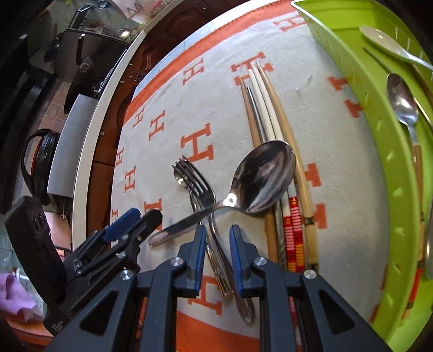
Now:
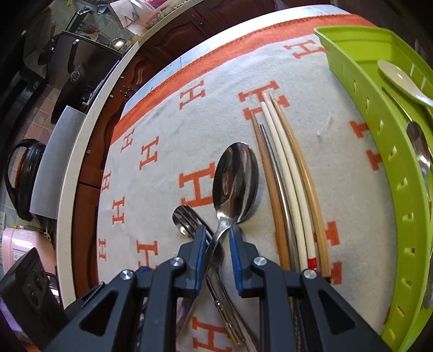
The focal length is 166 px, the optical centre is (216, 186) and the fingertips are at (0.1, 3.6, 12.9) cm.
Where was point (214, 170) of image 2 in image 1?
[209, 129]
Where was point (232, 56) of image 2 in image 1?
[227, 35]
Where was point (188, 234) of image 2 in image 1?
[186, 185]
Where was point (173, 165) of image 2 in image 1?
[177, 130]
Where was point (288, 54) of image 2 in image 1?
[275, 29]
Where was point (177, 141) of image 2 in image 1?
[180, 111]
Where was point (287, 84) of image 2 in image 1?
[273, 53]
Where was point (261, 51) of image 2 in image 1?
[252, 28]
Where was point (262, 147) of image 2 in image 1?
[248, 106]
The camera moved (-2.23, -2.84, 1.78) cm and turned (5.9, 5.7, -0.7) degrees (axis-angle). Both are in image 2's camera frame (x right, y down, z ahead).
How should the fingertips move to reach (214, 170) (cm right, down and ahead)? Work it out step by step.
Match in image 1: (209, 129)
Lens distortion: too large to triangulate
Estimated depth: about 15.6 cm
Right of the camera = (x - centre x) * depth / focal length = (214 - 216) * 15.6 / 166 = -0.2 cm
Down from the camera = (y - centre y) * depth / focal length = (170 - 186) * 15.6 / 166 = -1.5 cm
Offset = (right, down, depth) - fingertips = (-0.2, -1.5, 15.6) - (0.1, 3.6, 12.9) = (-0.3, -5.1, 2.7) cm
Between the fingers? no
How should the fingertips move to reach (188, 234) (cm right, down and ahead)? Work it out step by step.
Match in image 1: (186, 185)
Lens distortion: small
Without the rotation = (186, 185) rotated by (-5.9, -5.7, 0.7) degrees = (168, 202)
Shift in y = 202 - 234 = -32 px
Pixels from centre = 202 - 186 = 16 px
Depth = (focal length * move down - pixels from centre * move ahead) / shift = (166 * (-2.84) - 16 * 1.78) / (-32) = (-471.44 - 28.48) / (-32) = -499.92 / (-32) = 15.6 cm
Right of the camera: about -2.8 cm
Down from the camera: about 4.7 cm
Offset = (right, down, depth) - fingertips = (-2.8, 4.7, 15.6) - (0.1, 3.6, 12.9) = (-2.9, 1.1, 2.7) cm
Between the fingers? no
